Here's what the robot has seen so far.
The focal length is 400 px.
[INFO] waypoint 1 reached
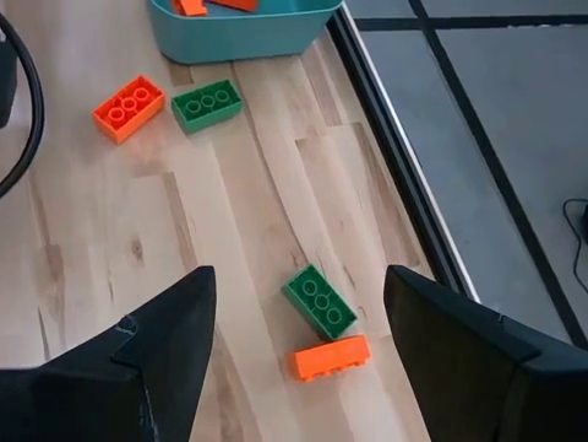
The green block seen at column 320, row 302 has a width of 1.5in.
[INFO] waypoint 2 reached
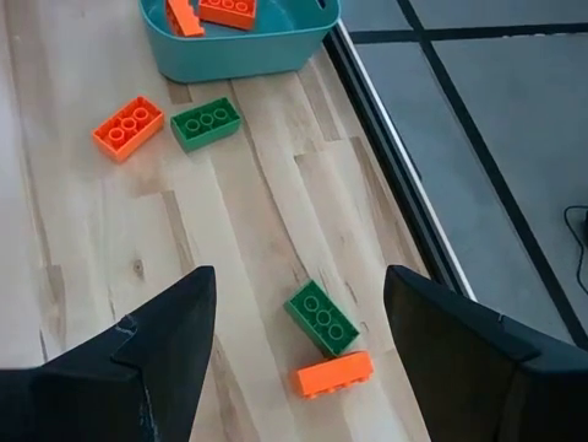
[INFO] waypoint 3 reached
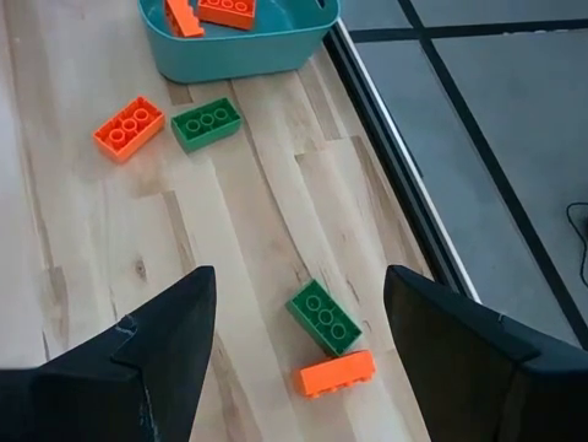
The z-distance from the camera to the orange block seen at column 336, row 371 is 12.7in.
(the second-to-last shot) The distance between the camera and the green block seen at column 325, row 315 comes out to 14.0in.
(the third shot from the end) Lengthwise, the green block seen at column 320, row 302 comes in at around 2.6in.
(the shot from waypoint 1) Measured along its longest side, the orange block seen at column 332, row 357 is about 2.7in.
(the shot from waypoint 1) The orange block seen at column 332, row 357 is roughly 0.9in across.
